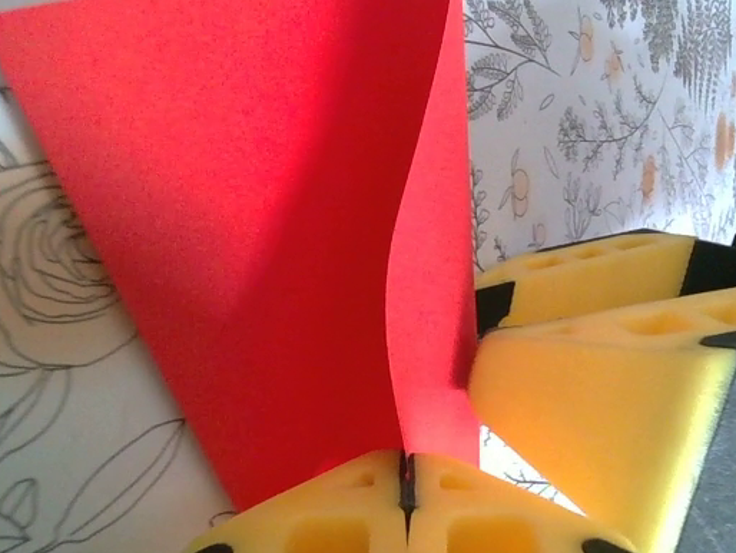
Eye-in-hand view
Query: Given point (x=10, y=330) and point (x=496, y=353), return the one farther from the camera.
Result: point (x=496, y=353)
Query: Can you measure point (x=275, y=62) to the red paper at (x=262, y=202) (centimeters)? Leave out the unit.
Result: 2
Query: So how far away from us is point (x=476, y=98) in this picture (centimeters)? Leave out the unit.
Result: 14
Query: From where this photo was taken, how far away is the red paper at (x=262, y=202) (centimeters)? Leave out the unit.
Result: 9
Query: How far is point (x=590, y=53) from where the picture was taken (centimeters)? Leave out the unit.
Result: 19
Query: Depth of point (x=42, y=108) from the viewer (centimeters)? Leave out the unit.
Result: 7
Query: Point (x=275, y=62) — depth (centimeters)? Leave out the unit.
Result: 8
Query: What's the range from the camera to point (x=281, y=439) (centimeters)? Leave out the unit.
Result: 9
